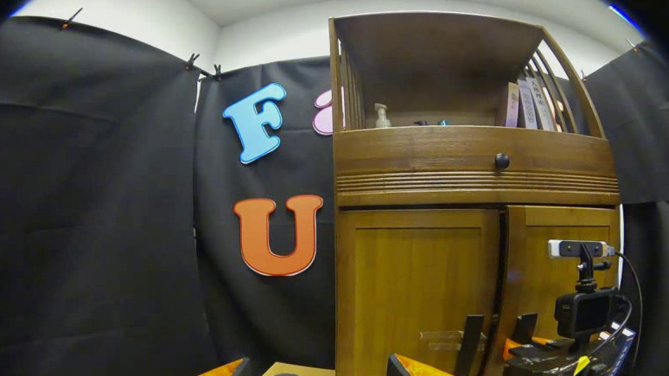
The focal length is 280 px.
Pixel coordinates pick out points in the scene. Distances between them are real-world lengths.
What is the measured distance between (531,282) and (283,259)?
0.754 metres

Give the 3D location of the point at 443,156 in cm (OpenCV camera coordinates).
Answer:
(17.5, -6.3, 42.3)

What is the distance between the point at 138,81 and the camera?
0.642 metres

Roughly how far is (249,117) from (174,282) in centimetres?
69.4

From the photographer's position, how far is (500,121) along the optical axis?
0.672m

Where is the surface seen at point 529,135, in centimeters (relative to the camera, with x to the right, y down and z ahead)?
(33.3, -12.3, 38.8)

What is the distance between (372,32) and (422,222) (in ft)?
1.899

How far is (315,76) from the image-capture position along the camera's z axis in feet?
3.260

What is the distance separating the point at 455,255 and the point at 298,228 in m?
0.596

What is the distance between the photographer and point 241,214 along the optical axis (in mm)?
922

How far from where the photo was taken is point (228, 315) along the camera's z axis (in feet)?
2.929

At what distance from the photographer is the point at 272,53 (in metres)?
1.090

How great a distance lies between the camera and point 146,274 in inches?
24.37

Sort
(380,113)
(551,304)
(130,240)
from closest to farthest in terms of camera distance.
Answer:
(551,304) → (130,240) → (380,113)

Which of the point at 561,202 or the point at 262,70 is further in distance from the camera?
the point at 262,70

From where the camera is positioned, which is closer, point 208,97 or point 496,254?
point 496,254

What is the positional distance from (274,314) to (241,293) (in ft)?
0.487

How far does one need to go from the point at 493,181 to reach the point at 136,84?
95.3 cm

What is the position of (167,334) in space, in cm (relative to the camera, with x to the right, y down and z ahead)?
(-52.3, 48.2, 62.1)

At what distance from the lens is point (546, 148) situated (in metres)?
0.376

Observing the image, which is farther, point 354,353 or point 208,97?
point 208,97

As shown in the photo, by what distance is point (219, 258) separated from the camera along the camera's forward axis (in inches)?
34.91

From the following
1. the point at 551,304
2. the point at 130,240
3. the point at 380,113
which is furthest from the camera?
the point at 380,113
